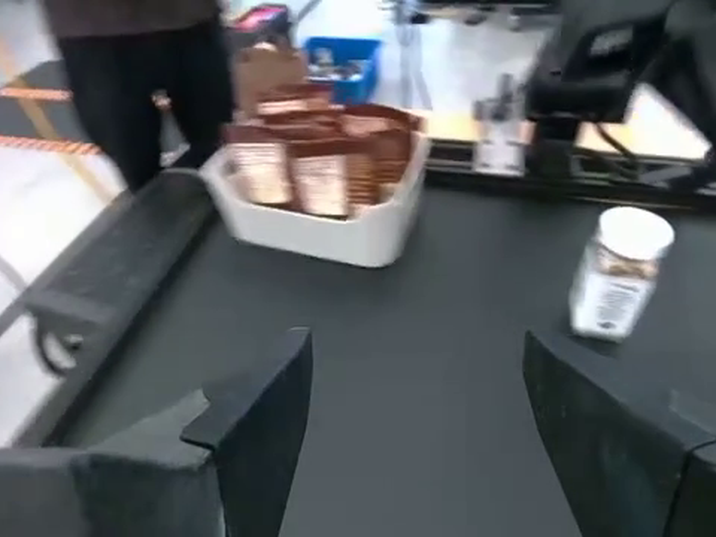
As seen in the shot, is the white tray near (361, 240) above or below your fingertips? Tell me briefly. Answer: The white tray near (361, 240) appears above the fingertips in the shot.
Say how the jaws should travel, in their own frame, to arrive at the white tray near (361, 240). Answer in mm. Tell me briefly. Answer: Go 22 millimetres left, 68 millimetres down and 333 millimetres forward.
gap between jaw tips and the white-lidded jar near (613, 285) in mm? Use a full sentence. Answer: The separation between the fingertips and the white-lidded jar near (613, 285) measures 298 millimetres.
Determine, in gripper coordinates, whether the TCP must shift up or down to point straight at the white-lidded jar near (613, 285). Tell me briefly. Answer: The gripper should go down.
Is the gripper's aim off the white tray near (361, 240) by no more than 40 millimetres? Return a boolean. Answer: False
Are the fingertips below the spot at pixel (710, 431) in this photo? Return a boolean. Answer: False.
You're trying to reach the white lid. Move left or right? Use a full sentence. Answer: From the hand's current position, the white lid is to the right.
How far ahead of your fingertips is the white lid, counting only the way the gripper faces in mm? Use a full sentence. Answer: Counting only the direction the gripper points, the white lid is ahead of the jaw tips by 235 millimetres.
